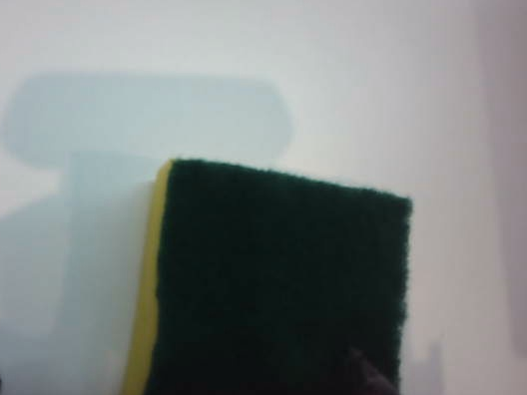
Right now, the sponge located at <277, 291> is 3 centimetres from the gripper tips.
